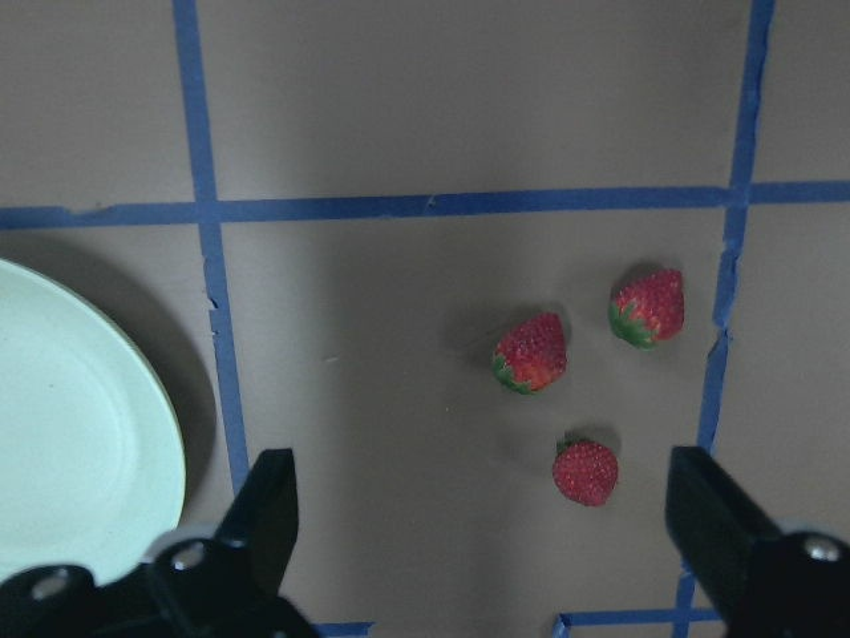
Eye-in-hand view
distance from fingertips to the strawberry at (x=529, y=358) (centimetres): 11.8
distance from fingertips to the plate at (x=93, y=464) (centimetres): 23.2
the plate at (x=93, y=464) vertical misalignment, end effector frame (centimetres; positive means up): -6.2
